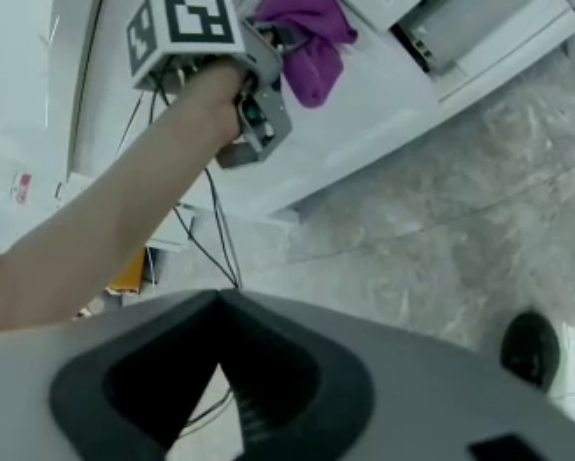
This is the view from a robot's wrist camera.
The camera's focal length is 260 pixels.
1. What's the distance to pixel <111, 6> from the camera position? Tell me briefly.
The camera sees pixel <111, 6> at a depth of 17.7 centimetres.
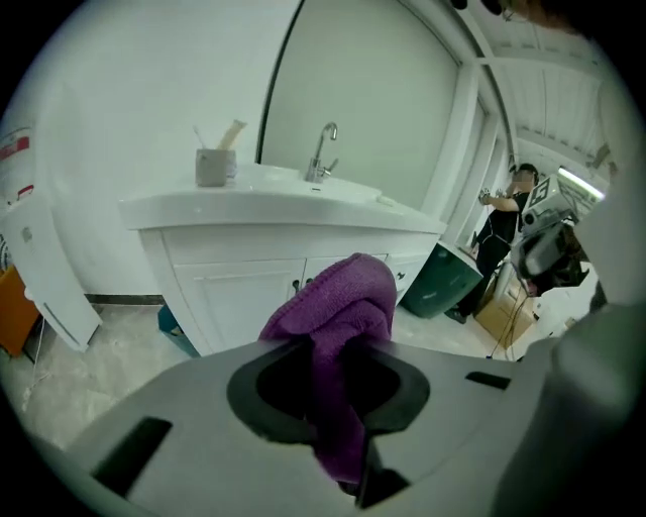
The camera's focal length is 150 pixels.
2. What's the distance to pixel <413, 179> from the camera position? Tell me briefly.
The camera sees pixel <413, 179> at a depth of 117.4 centimetres.
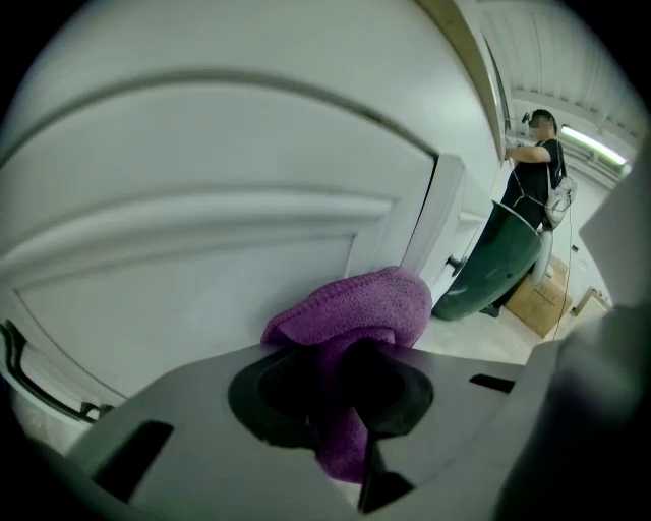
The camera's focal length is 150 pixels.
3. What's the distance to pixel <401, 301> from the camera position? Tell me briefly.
The camera sees pixel <401, 301> at a depth of 9.5 centimetres.
